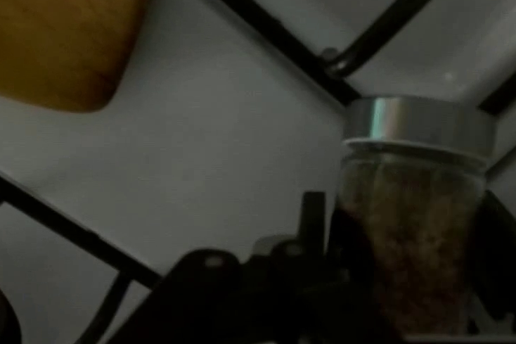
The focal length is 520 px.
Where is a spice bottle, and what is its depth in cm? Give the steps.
Pixel: (416, 181)
Edges: (336, 202), (472, 224)
Span in pixels = sqrt((472 - 336)**2 + (224 - 202)**2) = 138 px
Real span ~ 3.8 cm
Depth = focal length * real span / span in pixels = 520 * 3.8 / 138 = 14.3 cm
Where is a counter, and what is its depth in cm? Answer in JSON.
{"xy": [183, 153], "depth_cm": 18.3}
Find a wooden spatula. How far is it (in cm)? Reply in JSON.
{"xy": [7, 8], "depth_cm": 14.9}
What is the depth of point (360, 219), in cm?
14.4
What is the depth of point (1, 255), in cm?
22.7
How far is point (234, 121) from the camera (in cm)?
17.8
